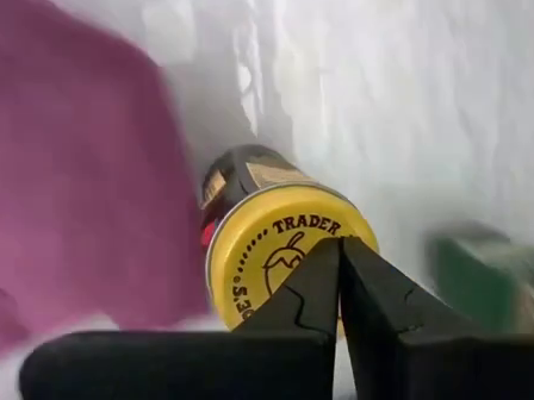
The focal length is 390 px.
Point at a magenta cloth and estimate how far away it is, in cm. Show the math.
Location: (60, 214)
Endpoints: (62, 12), (62, 324)
Size in the image = 324 - 12 = 312 px
Real size ≈ 14.3 cm
Distance from the camera = focal length · real size / size in the image = 390 · 14.3 / 312 = 17.9 cm
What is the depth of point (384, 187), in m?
0.205
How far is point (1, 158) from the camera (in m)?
0.161
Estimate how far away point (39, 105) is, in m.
0.159
